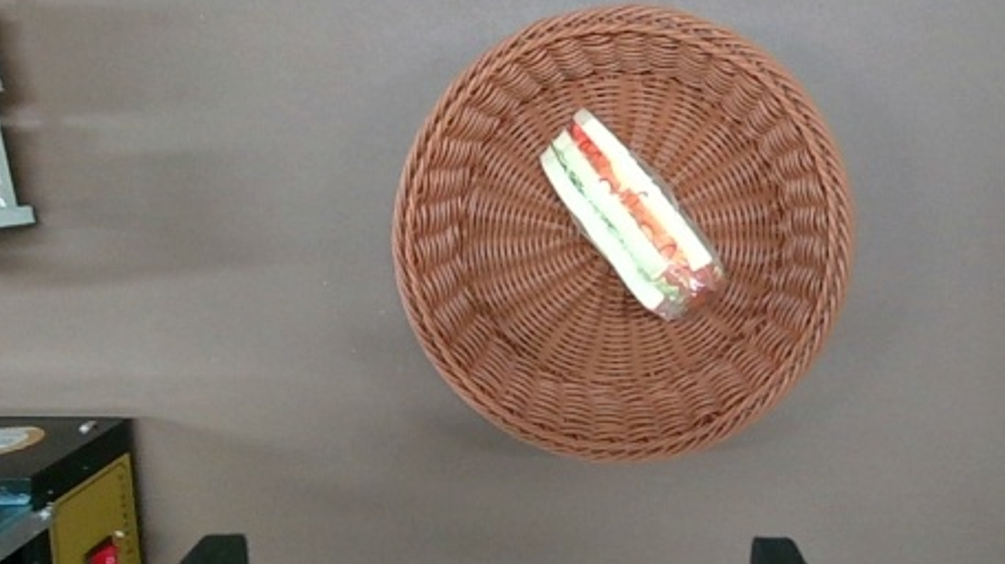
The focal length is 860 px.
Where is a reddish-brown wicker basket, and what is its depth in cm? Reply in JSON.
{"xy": [523, 313], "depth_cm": 59.9}
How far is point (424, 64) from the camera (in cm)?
58.7
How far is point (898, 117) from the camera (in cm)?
58.3
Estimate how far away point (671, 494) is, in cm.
63.0
